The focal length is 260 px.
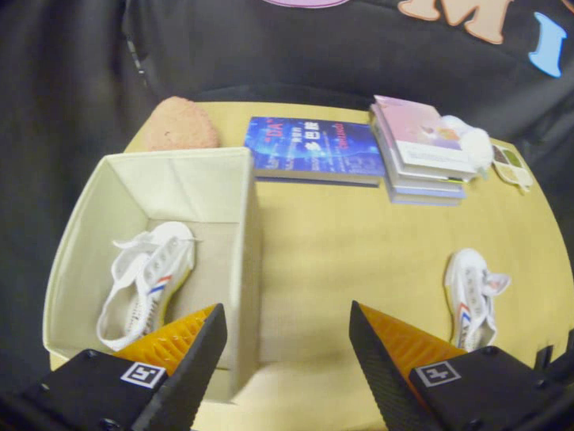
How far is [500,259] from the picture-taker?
384mm

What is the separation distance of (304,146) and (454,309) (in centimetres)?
41.8

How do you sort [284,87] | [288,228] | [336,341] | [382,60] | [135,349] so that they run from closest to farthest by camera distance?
[135,349], [336,341], [288,228], [382,60], [284,87]

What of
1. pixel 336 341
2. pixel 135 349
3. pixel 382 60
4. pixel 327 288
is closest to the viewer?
pixel 135 349

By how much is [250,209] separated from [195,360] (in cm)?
19.2

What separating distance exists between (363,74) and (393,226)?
51.1 centimetres

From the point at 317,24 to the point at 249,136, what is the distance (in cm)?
40.5

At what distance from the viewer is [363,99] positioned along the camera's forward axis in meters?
0.682

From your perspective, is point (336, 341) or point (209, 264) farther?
point (209, 264)

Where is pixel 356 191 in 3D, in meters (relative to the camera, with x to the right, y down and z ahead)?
(0.129, -0.051, 0.467)

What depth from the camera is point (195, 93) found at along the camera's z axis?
0.677 meters

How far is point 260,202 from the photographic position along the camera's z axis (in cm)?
43.7

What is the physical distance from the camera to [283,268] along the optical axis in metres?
0.374

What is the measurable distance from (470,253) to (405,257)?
11.6 cm

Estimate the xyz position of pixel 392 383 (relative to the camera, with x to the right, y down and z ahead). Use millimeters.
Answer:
(37, 70, 69)

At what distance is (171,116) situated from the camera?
0.404 metres

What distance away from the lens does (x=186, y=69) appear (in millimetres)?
595

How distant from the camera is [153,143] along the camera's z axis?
0.406 m

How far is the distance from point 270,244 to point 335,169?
0.185 m

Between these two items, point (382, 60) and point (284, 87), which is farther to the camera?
point (284, 87)

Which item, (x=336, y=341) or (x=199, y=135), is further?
(x=199, y=135)

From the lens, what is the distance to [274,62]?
23.54 inches

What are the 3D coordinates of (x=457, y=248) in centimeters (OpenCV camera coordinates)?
(31.3, 7.1, 40.3)
